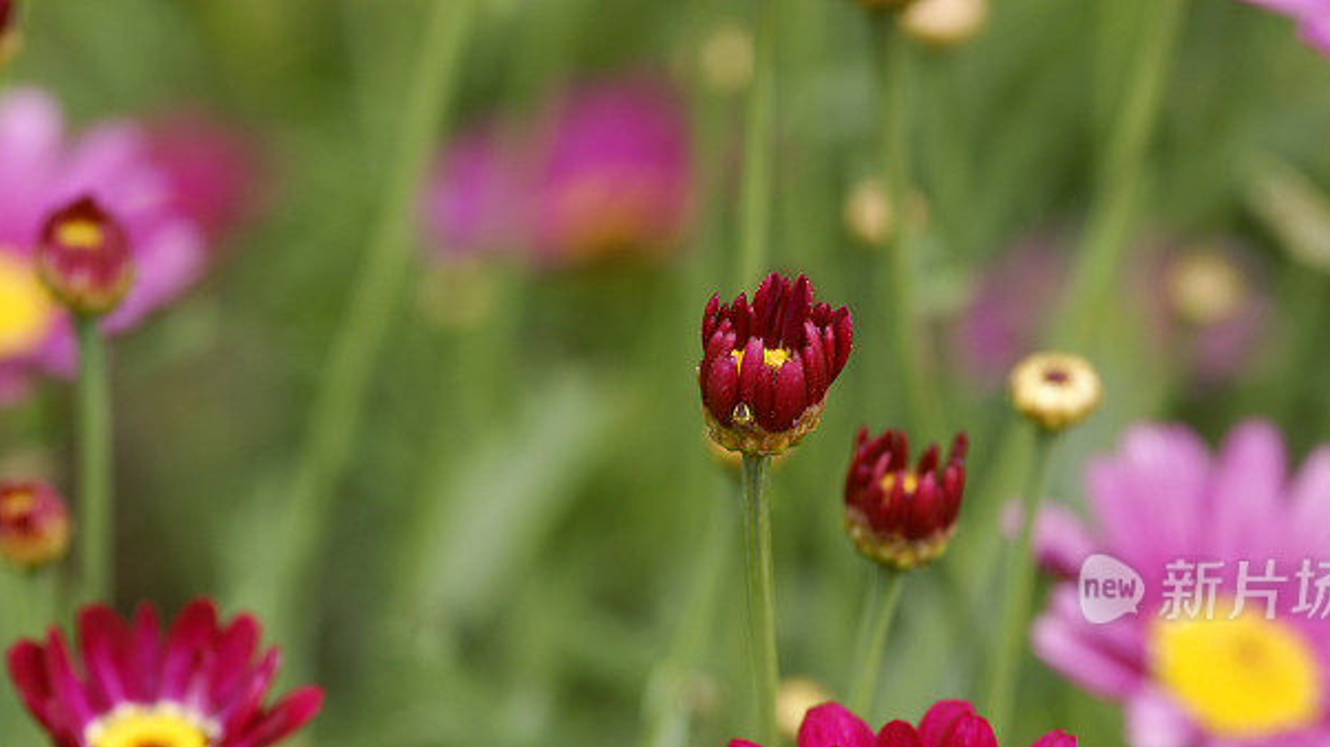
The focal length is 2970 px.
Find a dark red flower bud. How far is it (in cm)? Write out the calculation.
Location: (769, 365)
Edges: (732, 449), (807, 279)
Apparent size = sqrt((807 - 732)^2 + (449 - 279)^2) = 186 px
Real size ≈ 1.6 cm
Depth = focal length * real size / apparent size = 2970 * 1.6 / 186 = 25.5 cm
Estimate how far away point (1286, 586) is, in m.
0.365
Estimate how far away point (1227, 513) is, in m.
0.365
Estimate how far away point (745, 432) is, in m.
0.251
